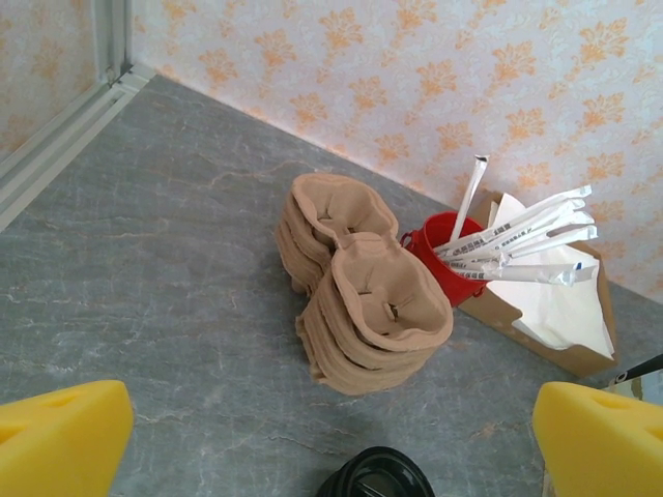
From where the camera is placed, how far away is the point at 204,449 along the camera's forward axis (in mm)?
343

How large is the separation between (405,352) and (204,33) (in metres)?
0.50

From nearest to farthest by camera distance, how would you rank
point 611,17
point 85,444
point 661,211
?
point 85,444, point 611,17, point 661,211

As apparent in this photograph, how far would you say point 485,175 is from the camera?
0.64m

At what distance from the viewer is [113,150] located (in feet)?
1.58

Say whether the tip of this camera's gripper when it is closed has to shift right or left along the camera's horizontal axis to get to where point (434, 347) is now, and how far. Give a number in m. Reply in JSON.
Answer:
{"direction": "right", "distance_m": 0.087}

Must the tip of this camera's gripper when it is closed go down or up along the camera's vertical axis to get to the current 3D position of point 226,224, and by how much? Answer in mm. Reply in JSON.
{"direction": "up", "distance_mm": 65}

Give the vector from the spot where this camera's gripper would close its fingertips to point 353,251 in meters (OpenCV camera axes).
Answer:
(0.023, -0.033, 0.273)

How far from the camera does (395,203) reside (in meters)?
0.62

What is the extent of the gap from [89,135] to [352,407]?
0.44 metres

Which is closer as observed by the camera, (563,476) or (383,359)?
(563,476)

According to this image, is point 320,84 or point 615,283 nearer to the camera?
point 320,84

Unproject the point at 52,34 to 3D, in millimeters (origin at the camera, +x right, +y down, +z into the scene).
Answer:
(-319, -250, 470)

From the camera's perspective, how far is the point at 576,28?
472 mm

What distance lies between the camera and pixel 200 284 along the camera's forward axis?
0.43m

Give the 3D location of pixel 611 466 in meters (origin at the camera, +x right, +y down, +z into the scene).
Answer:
(0.049, 0.037, 0.070)

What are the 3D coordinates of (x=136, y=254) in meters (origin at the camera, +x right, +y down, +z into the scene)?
(-0.196, 0.005, 0.419)

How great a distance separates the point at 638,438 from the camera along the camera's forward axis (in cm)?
6.5

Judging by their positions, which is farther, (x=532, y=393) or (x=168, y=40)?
(x=168, y=40)

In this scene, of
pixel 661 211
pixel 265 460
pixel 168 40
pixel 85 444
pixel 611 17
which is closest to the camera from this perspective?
pixel 85 444

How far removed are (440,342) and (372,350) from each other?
0.06 meters

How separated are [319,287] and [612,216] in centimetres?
55.9

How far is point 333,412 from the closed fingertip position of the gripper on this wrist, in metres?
0.33

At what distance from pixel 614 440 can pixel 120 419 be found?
9.7cm

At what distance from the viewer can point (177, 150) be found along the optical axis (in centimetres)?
51.7

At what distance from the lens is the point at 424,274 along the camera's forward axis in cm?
38.2

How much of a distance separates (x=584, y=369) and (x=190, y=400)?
499 millimetres
